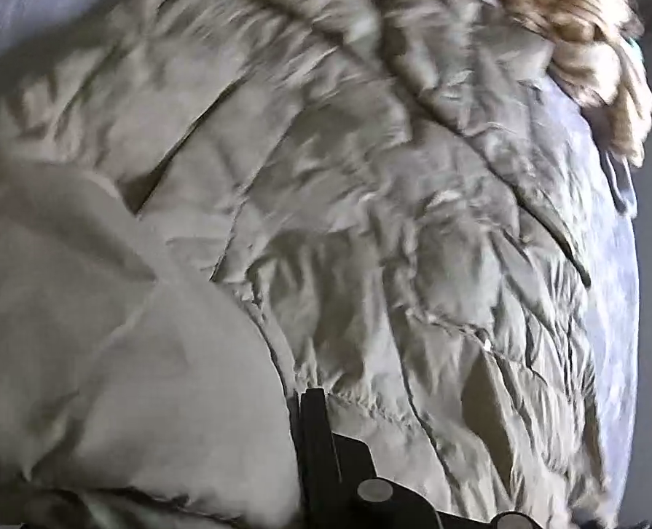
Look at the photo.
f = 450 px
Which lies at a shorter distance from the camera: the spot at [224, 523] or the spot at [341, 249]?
The nearer to the camera, of the spot at [224, 523] and the spot at [341, 249], is the spot at [224, 523].

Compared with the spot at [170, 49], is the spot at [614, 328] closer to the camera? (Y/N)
N

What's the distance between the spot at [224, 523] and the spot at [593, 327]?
The distance of the spot at [224, 523] from the spot at [593, 327] is about 0.612 m.

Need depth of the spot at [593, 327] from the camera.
The range from the camera to the spot at [593, 327] is 0.540 m.

